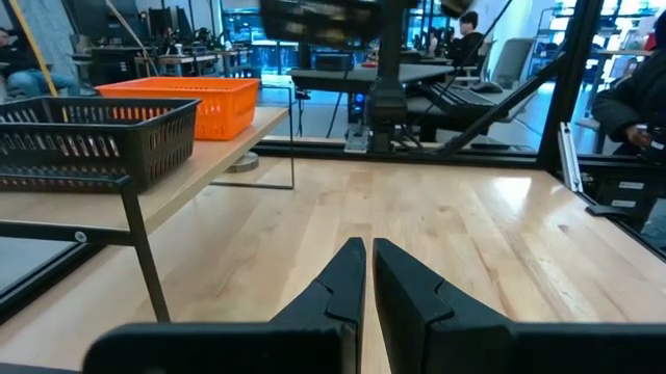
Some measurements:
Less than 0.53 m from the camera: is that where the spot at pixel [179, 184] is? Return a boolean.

True

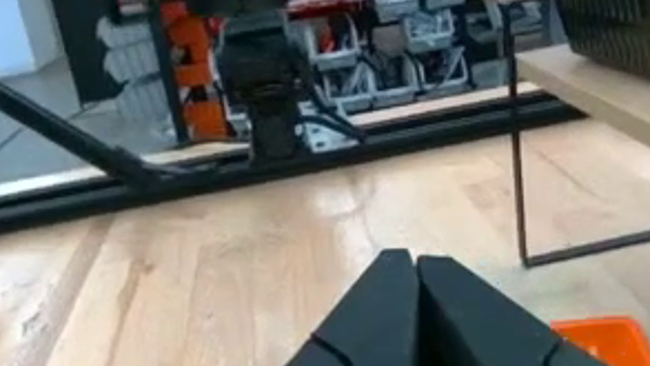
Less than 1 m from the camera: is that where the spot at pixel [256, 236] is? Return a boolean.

True

